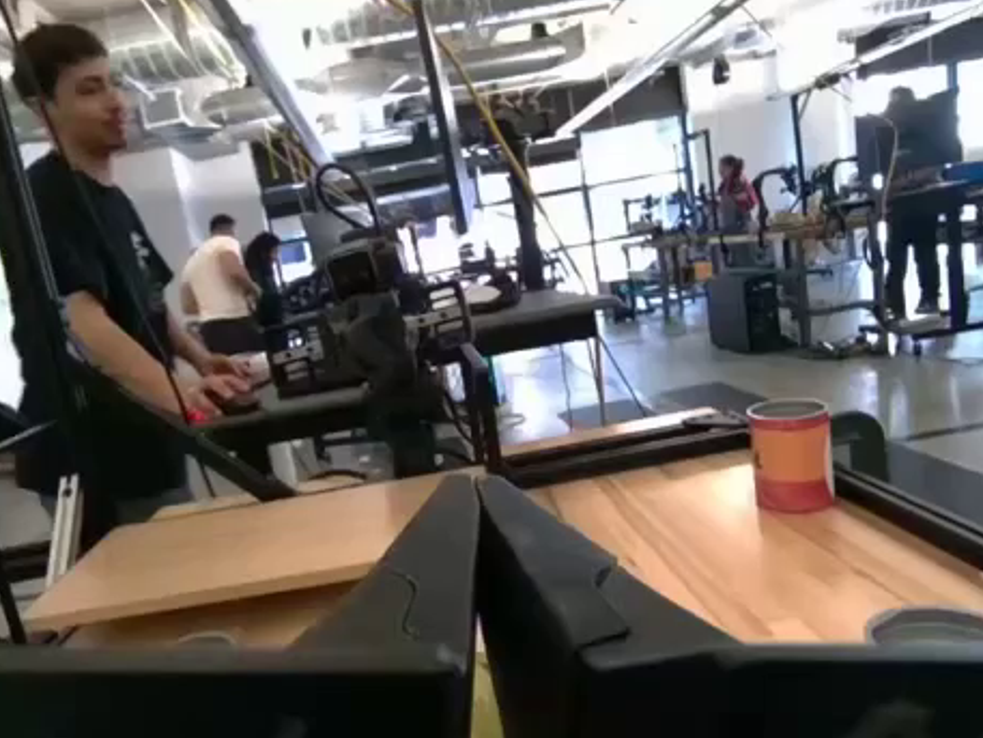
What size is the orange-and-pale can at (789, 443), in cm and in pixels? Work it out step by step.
True size ≈ 10.1 cm
Edges: (787, 398), (794, 512)
Size in the image = √((794 − 787)² + (512 − 398)²) = 114 px
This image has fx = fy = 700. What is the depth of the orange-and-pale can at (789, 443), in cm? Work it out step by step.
Depth = focal length × true size / size in the image = 700 × 10.1 / 114 = 62.0 cm
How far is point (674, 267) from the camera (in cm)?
522.1
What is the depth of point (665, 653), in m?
0.06
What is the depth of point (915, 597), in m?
0.45
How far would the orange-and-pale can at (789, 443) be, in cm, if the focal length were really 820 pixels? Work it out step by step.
Depth = focal length × true size / size in the image = 820 × 10.1 / 114 = 72.6 cm
